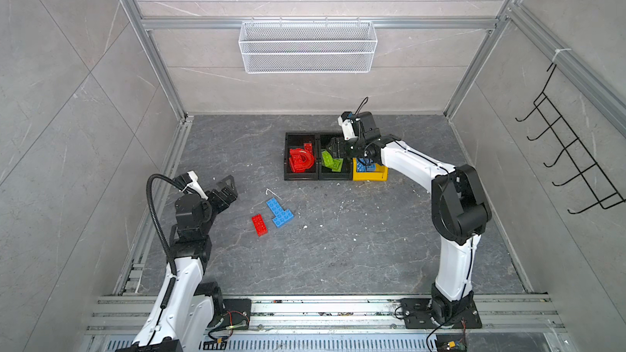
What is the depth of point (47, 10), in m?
0.616
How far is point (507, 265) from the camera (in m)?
0.838
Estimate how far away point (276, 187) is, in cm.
100.5
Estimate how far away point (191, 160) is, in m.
1.083
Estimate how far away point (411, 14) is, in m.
0.933
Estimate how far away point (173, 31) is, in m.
0.974
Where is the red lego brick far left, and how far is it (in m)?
(260, 226), 0.894 m
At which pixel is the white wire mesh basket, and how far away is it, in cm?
(339, 49), 90.3 cm
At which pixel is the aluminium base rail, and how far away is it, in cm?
(288, 318), 74.8 cm
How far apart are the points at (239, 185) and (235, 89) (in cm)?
40.2
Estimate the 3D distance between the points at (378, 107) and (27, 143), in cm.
114.6
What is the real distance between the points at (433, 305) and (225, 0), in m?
1.034
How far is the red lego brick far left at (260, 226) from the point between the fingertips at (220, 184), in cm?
18.8
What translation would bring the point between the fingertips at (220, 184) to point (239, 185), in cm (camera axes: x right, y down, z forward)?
2.0, 3.1, 16.4
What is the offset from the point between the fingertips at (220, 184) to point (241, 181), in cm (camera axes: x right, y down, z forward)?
2.6, 1.9, 17.3
